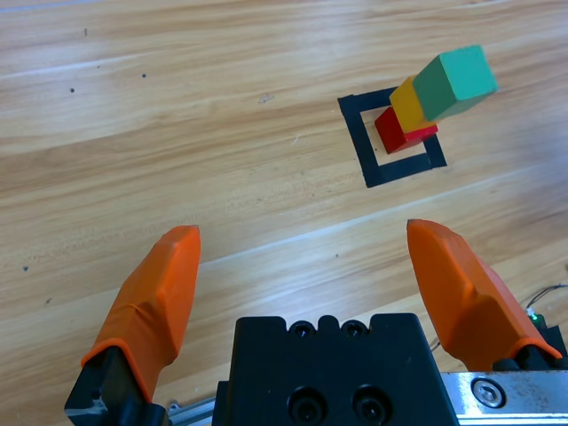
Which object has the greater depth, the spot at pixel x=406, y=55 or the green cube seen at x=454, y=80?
spot at pixel x=406, y=55
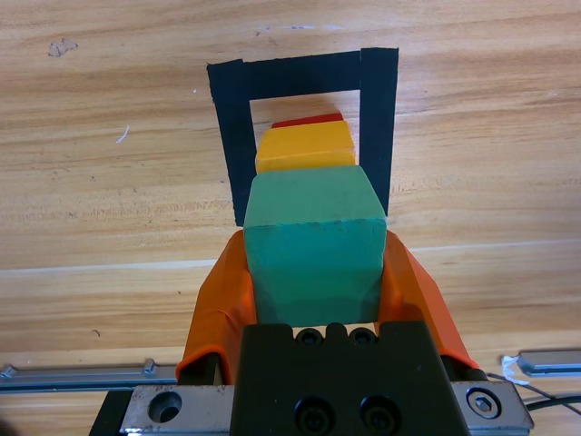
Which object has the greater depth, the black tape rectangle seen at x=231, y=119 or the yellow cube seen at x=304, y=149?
black tape rectangle
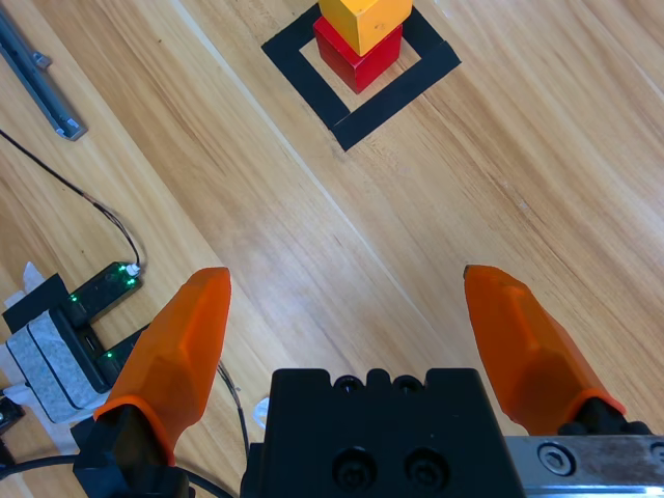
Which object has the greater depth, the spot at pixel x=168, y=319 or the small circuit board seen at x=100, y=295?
small circuit board seen at x=100, y=295
